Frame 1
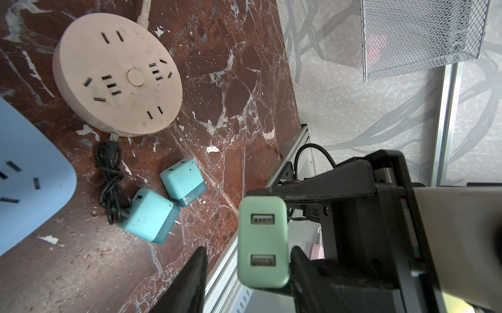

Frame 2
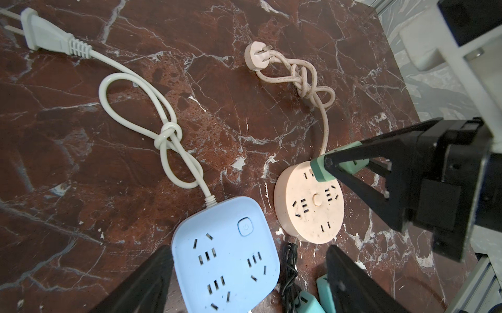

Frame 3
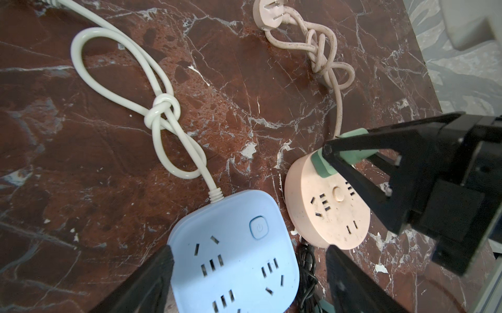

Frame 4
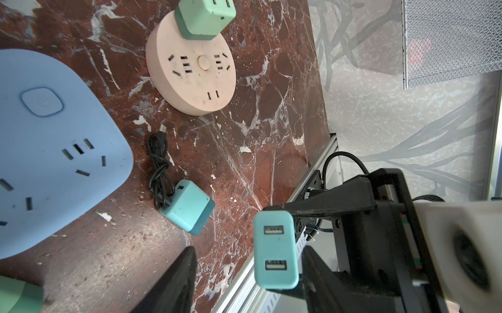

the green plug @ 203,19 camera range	158 millimeters
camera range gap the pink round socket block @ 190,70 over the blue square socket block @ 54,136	74 millimeters
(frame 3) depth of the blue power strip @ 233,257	136 millimeters
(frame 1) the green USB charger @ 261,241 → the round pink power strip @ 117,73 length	179 millimeters
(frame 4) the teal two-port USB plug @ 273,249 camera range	106 millimeters
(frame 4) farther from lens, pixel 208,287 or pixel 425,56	Pixel 425,56
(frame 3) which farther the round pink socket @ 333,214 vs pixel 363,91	Pixel 363,91
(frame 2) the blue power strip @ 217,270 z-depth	164 millimeters
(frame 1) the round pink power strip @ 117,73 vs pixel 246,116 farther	Pixel 246,116
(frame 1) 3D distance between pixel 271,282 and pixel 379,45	536 millimeters
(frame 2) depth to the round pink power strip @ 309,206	228 millimeters
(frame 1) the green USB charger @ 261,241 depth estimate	88 millimeters
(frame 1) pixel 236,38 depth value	338 millimeters
